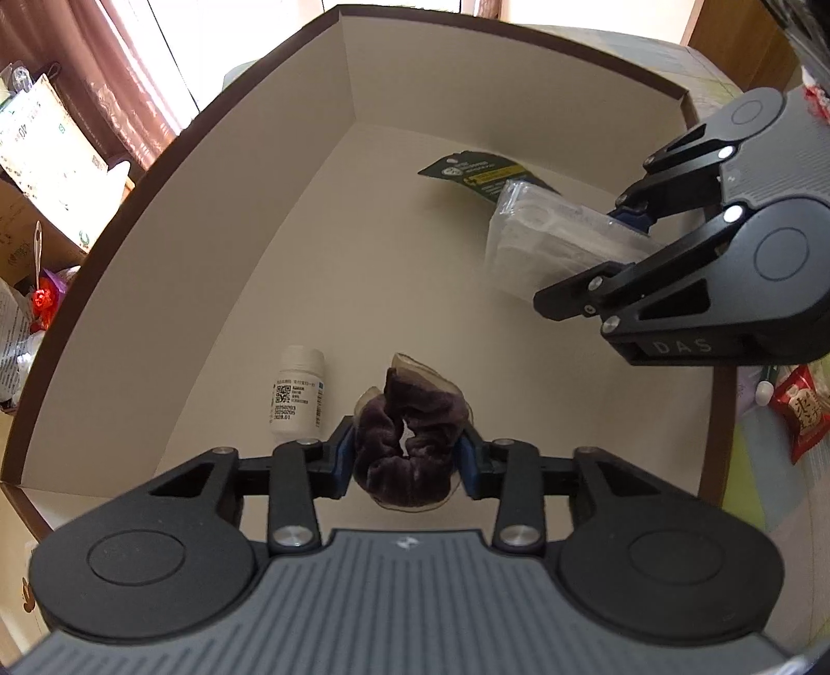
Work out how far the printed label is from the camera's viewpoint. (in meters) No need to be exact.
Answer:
~0.19 m
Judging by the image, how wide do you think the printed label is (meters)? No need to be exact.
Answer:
~0.03 m
